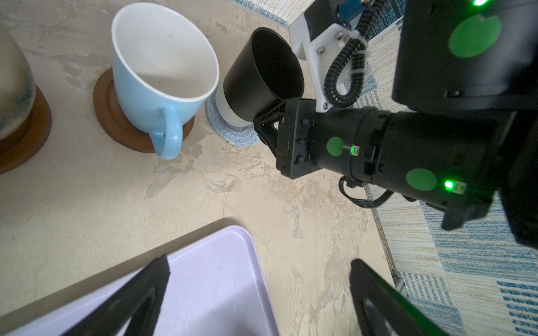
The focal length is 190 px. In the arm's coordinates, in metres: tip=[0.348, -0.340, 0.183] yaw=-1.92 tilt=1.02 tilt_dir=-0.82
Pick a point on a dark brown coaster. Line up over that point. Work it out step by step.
Dark brown coaster: pixel (126, 134)
Where the gripper would land: (171, 258)
Offset right in the image: about -0.071 m
Offset up in the image: about 0.120 m
Image right, in the arm's axes = (cos(yaw), sin(yaw)) = (cos(-1.92), sin(-1.92)) = (-0.342, -0.940)
Image up, in the arm's axes = (-sin(yaw), cos(yaw)) = (0.940, -0.342)
Move = offset right * image right + offset up * image up = -0.071 * (-0.342, -0.940) + 0.120 * (0.940, -0.342) = (0.137, 0.026) m
Target = tip + move = (0.348, -0.340) + (0.137, 0.026) = (0.485, -0.314) m
Distance to move = sqrt(0.137^2 + 0.026^2) = 0.139 m
Lined up before moving (within 0.02 m)? 0.139 >= 0.02, so no
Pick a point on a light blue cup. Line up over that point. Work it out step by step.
Light blue cup: pixel (165, 64)
Where the gripper would land: (171, 258)
Offset right in the image: about -0.052 m
Offset up in the image: about 0.182 m
Image right, in the arm's axes = (cos(yaw), sin(yaw)) = (cos(-1.92), sin(-1.92)) = (-0.342, -0.940)
Image up, in the arm's axes = (-sin(yaw), cos(yaw)) = (0.940, -0.342)
Move = offset right * image right + offset up * image up = -0.052 * (-0.342, -0.940) + 0.182 * (0.940, -0.342) = (0.189, -0.013) m
Target = tip + move = (0.348, -0.340) + (0.189, -0.013) = (0.537, -0.353) m
Distance to move = sqrt(0.189^2 + (-0.013)^2) = 0.189 m
Lined up before moving (within 0.02 m)? 0.189 >= 0.02, so no
